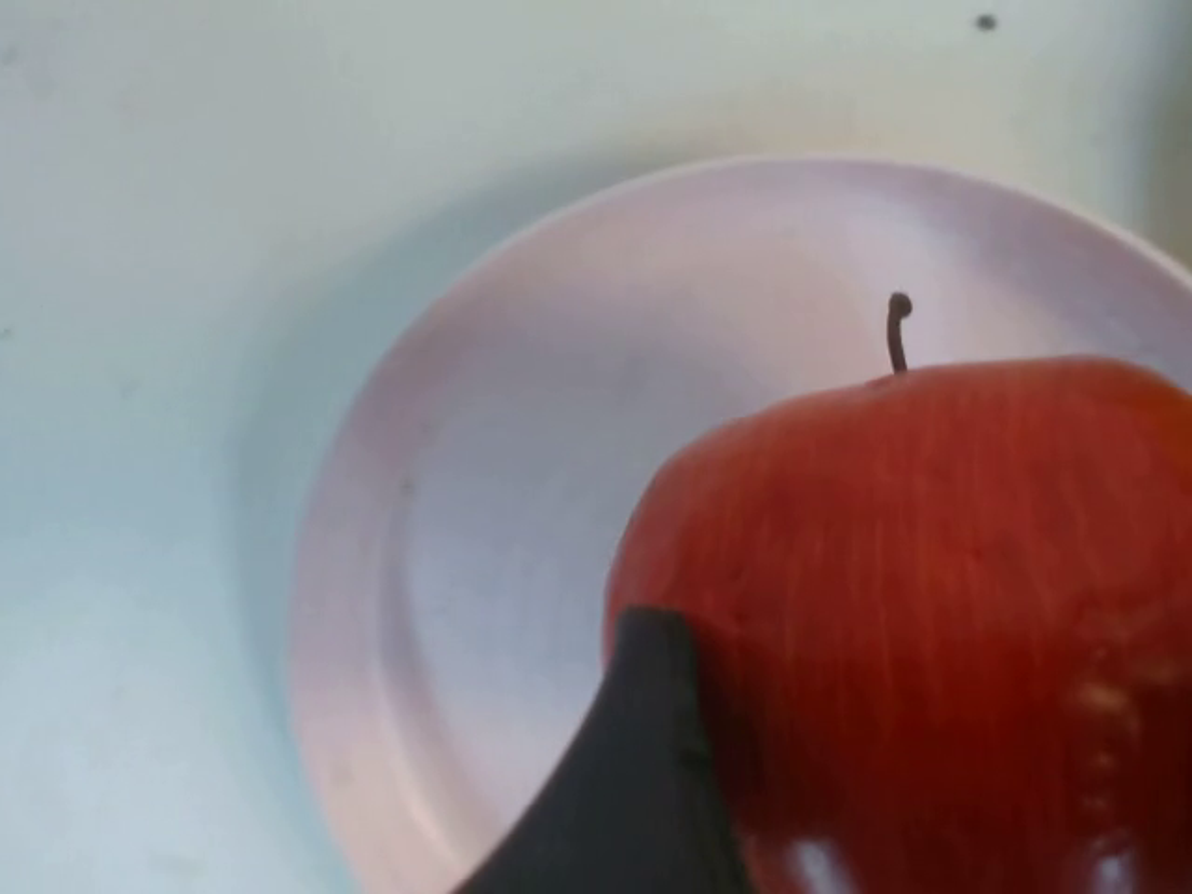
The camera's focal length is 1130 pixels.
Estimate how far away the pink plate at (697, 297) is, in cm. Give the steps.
Real size: about 16.0 cm
Opposite edges: (293, 692), (1025, 195)
Apparent size = sqrt((1025 - 293)^2 + (692 - 195)^2) = 885 px
Distance from the camera = focal length * real size / apparent size = 1130 * 16.0 / 885 = 20.4 cm
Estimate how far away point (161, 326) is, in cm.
22.9
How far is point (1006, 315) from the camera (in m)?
0.190
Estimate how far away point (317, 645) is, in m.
0.223
